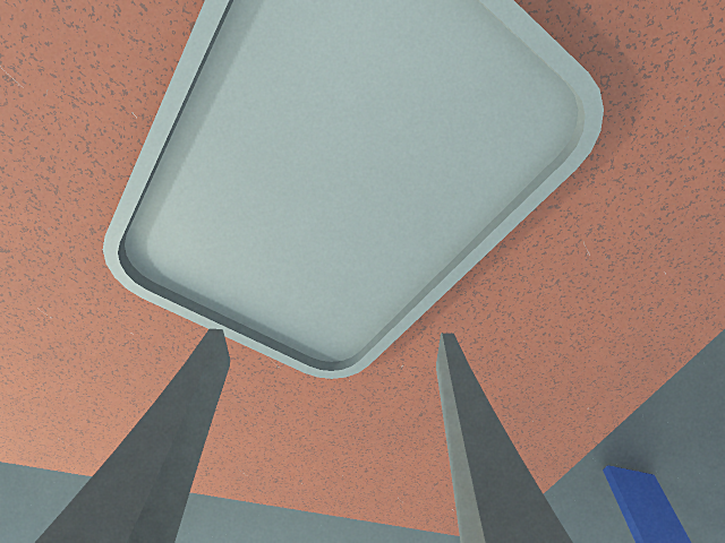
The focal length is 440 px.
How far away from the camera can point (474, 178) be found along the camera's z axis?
0.227 metres

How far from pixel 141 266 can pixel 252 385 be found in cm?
12.1

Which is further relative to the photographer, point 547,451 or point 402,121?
point 547,451

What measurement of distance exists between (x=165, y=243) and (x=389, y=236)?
0.128 meters

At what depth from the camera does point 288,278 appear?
0.874 feet

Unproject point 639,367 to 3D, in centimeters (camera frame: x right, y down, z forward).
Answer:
(19.7, 6.8, 31.3)

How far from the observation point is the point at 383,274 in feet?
0.865

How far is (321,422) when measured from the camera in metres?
0.355

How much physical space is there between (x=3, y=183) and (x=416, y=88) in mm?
222

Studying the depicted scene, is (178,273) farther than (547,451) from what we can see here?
No

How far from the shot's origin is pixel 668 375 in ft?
1.042

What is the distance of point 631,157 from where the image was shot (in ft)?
0.731

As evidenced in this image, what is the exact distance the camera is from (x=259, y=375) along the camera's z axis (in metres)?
0.322

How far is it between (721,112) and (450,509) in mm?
395

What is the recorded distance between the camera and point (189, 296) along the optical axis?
0.276m

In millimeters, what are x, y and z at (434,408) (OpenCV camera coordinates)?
(56, 107, 343)

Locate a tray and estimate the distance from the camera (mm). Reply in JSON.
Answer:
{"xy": [343, 166], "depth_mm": 224}

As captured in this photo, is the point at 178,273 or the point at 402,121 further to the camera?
the point at 178,273
